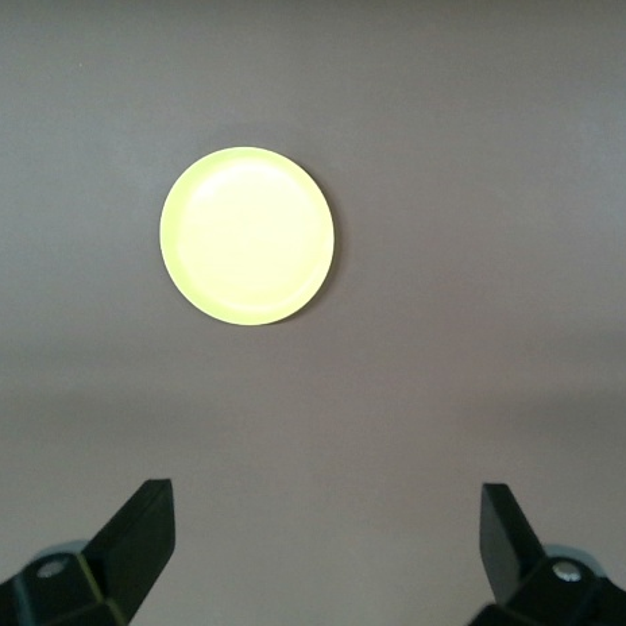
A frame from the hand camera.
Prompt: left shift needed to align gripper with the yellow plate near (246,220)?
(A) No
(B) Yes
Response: B

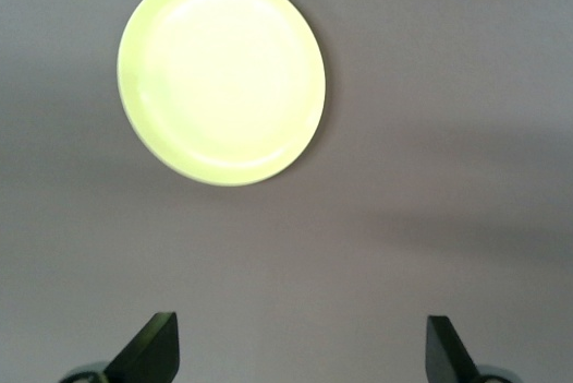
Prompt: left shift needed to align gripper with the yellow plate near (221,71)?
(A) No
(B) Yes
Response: B

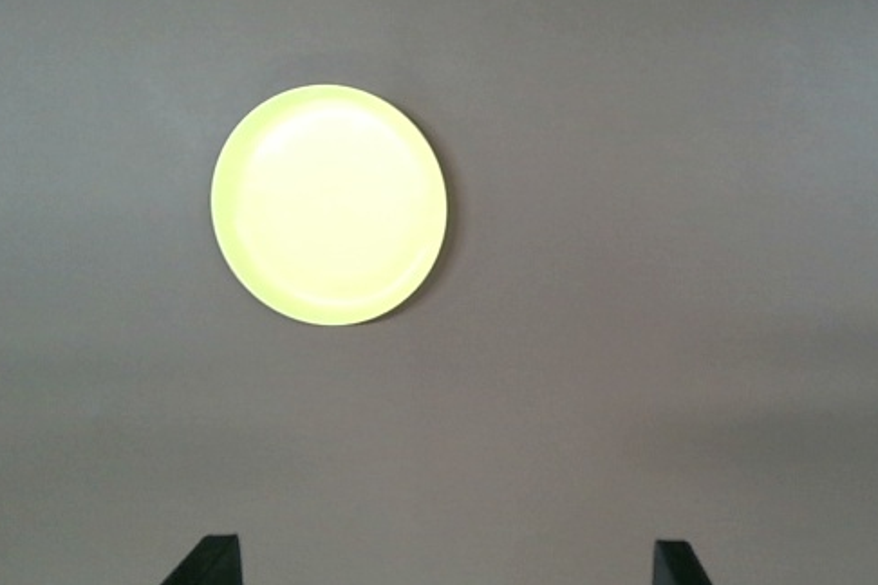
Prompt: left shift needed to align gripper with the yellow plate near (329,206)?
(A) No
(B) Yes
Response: B

